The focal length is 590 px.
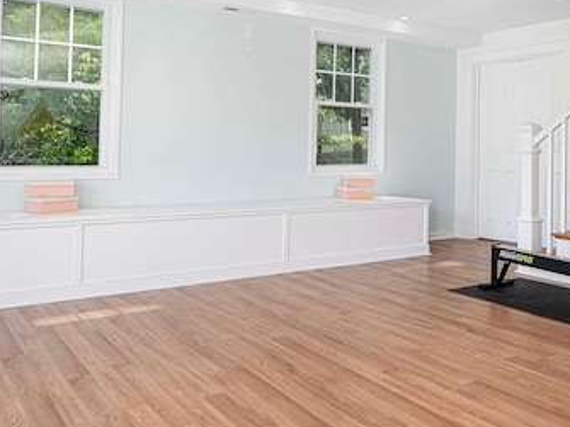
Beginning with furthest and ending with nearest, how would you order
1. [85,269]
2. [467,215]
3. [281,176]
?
[467,215]
[281,176]
[85,269]

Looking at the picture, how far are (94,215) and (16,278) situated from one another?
68 centimetres

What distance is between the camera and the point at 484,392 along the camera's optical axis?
2822mm

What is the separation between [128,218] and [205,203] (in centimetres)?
105

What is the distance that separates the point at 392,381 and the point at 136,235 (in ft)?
9.04

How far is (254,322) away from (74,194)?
2.01 m

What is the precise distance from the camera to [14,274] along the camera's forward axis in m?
4.68

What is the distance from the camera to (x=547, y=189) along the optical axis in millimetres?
5080

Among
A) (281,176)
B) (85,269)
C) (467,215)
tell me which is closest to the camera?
(85,269)

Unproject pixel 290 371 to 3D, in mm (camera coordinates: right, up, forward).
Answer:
(42, -813, 3207)

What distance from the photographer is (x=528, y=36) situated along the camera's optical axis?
6443mm

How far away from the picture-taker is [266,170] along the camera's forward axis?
623 cm

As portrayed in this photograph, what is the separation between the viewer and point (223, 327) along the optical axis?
4044 mm

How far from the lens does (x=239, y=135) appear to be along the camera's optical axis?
19.8 ft

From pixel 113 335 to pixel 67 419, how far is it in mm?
1197

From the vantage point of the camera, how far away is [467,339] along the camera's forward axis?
11.9 ft

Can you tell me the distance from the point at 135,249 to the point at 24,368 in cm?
173

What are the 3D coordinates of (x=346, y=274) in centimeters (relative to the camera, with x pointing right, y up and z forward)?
(58, -56, 557)

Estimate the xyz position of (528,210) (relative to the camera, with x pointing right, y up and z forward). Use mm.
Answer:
(2200, 22, 5119)

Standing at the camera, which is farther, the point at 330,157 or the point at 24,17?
the point at 330,157

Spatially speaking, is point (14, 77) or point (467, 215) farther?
point (467, 215)

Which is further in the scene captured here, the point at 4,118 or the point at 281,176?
the point at 281,176

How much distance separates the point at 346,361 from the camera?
10.9 feet
